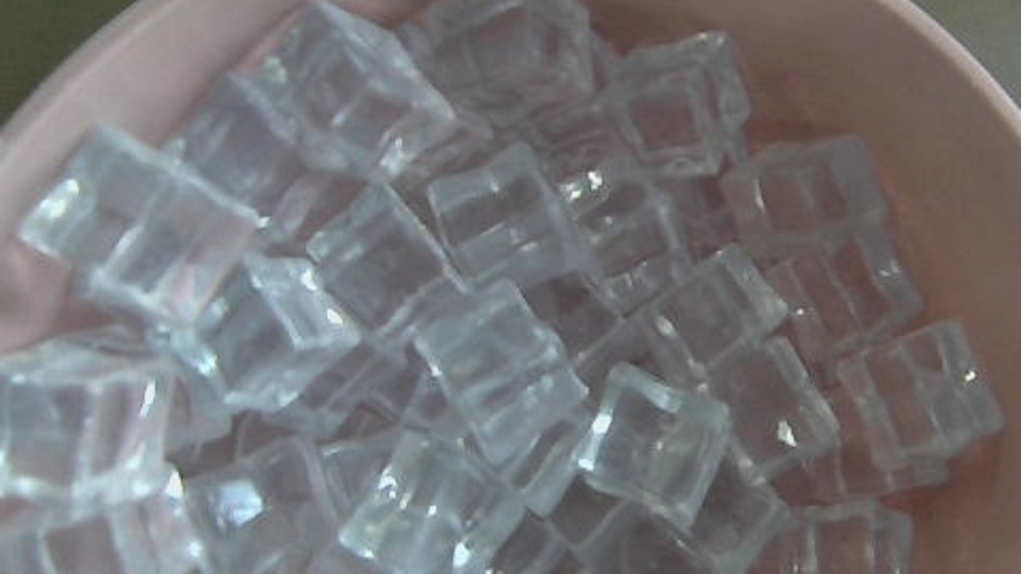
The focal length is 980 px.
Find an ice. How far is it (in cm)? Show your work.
Location: (60, 415)
Edge pixels: (67, 334), (67, 502)
Apparent size = 502 - 334 = 168 px
Actual size ~ 2.7 cm
Distance from the camera = focal length * actual size / apparent size = 980 * 2.7 / 168 = 15.8 cm
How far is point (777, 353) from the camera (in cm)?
20.8
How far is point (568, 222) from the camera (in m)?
0.196
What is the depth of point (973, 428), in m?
0.196
